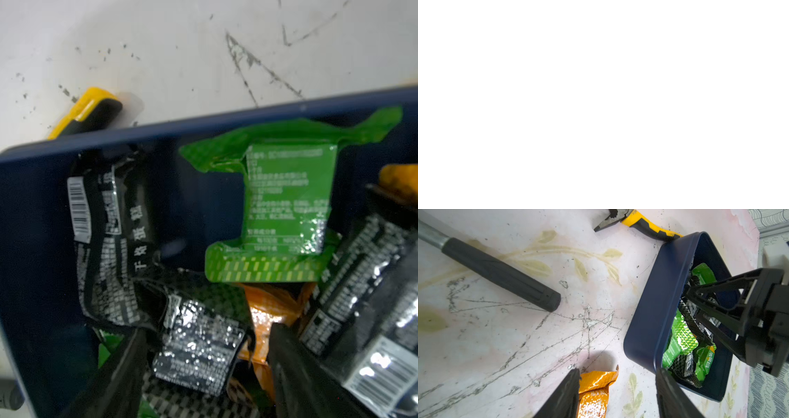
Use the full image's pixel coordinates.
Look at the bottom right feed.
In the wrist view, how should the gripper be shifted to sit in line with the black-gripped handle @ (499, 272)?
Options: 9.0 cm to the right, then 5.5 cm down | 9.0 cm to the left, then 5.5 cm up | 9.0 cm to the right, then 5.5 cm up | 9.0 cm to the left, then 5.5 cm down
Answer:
9.0 cm to the left, then 5.5 cm up
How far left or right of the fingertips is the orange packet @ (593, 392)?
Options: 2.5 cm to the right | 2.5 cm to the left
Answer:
2.5 cm to the left
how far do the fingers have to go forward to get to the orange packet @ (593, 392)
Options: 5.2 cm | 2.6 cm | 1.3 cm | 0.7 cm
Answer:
2.6 cm
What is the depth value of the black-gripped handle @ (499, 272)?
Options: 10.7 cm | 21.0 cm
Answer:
10.7 cm
